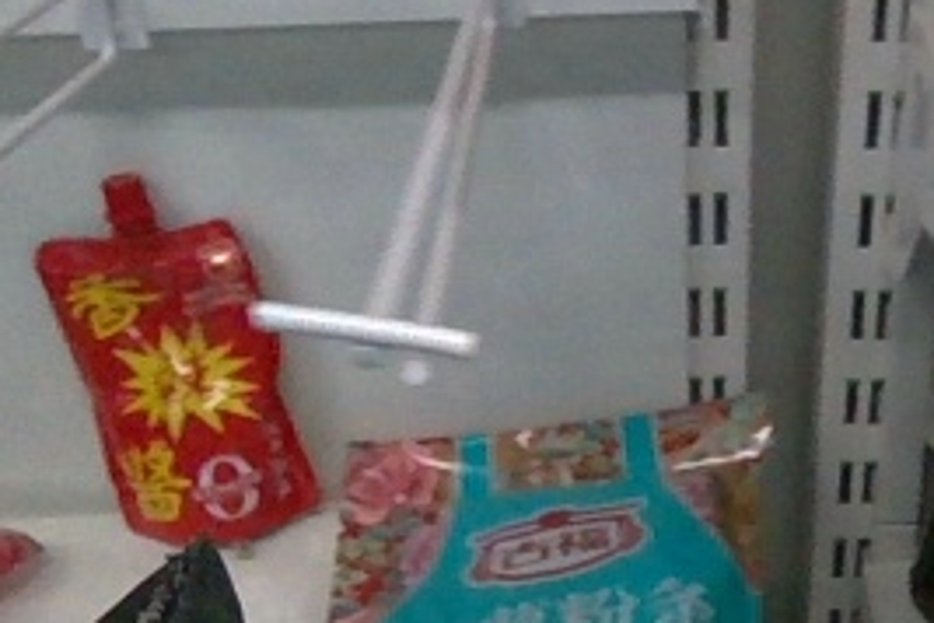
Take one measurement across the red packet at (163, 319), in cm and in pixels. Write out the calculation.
True size ≈ 17.8 cm
Edge pixels: (113, 176), (242, 543)
Apparent size = sqrt((242 - 113)^2 + (543 - 176)^2) = 389 px
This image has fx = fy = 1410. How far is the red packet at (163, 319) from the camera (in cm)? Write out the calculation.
Distance = focal length * true size / apparent size = 1410 * 17.8 / 389 = 64.5 cm
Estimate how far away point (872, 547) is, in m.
0.72
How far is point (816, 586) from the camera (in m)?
0.73
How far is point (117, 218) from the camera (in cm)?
58.5
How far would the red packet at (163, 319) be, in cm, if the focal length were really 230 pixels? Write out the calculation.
Distance = focal length * true size / apparent size = 230 * 17.8 / 389 = 10.5 cm
